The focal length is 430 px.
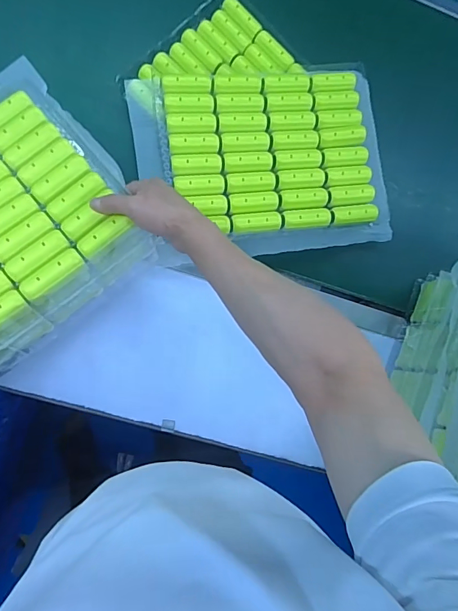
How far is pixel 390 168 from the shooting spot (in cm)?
81.1

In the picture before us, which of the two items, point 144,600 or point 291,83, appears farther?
point 291,83

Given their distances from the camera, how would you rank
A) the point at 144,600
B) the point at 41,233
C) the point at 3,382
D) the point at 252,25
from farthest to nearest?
the point at 252,25 > the point at 3,382 > the point at 41,233 > the point at 144,600

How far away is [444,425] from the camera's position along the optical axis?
1.792 ft

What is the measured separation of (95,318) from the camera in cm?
66.7

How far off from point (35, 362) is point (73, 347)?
0.057 meters

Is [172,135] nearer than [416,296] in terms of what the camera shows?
Yes

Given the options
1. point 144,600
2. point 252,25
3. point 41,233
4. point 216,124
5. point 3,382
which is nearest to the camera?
point 144,600

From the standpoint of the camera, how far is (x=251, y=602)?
23.8cm

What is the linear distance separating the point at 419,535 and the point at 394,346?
54.4cm

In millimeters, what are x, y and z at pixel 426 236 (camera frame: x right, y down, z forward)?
(368, -128, 795)

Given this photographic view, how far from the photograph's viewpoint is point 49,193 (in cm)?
52.1

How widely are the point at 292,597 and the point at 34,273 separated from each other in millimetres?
408

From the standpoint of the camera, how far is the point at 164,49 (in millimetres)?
706

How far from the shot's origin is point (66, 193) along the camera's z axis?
517mm

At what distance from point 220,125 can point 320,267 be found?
336 mm

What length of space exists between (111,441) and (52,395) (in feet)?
2.361

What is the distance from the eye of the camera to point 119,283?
0.597m

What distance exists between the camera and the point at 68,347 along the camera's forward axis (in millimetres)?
653

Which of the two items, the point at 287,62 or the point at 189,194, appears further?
the point at 287,62

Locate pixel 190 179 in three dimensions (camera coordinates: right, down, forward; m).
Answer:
(-0.057, -0.187, 0.635)

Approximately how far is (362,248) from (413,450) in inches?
23.79

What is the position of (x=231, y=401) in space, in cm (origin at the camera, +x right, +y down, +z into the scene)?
(0.4, 15.9, 70.9)
